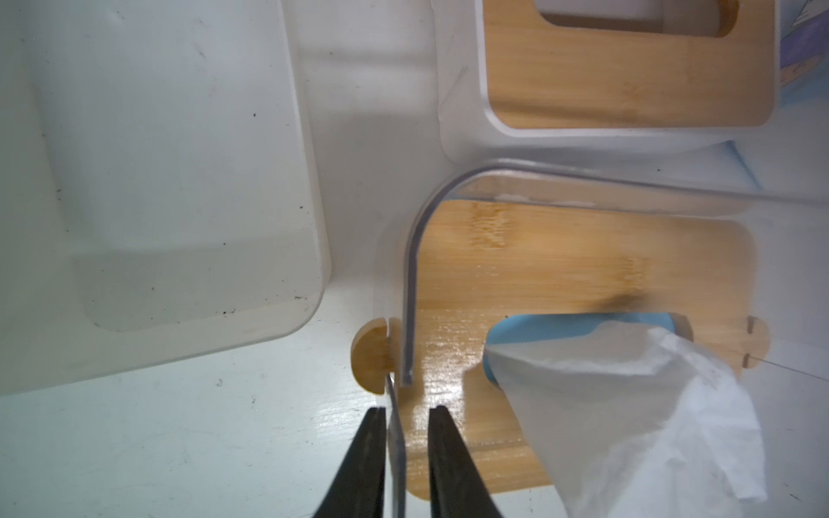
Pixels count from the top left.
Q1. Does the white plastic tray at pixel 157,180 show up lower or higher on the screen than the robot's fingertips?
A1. In the picture, the white plastic tray at pixel 157,180 appears higher than the robot's fingertips.

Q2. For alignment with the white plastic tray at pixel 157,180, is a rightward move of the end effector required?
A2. No

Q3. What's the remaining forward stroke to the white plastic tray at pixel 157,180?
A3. Along the tool axis, the white plastic tray at pixel 157,180 sits beyond the tool tip by 8.6 centimeters.

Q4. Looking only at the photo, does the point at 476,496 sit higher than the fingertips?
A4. No.

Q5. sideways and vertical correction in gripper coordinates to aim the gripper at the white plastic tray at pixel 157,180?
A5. The sideways and vertical offset from the gripper's axis to the white plastic tray at pixel 157,180 is 12.8 centimeters to the left and 5.3 centimeters up.

